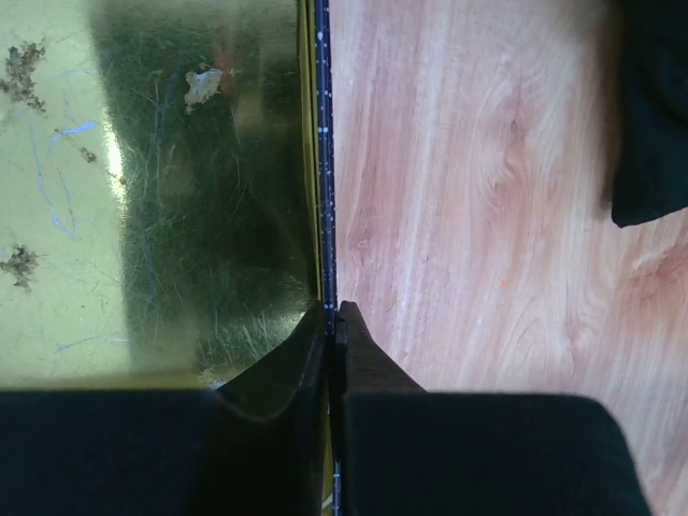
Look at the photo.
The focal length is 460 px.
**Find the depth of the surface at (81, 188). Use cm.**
15 centimetres

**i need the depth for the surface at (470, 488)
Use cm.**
3 centimetres

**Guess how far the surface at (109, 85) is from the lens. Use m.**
0.14 metres

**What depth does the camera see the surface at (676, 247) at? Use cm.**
20 centimetres

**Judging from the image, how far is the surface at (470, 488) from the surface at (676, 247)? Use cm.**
22 centimetres

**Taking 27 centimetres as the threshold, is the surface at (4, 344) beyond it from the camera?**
No

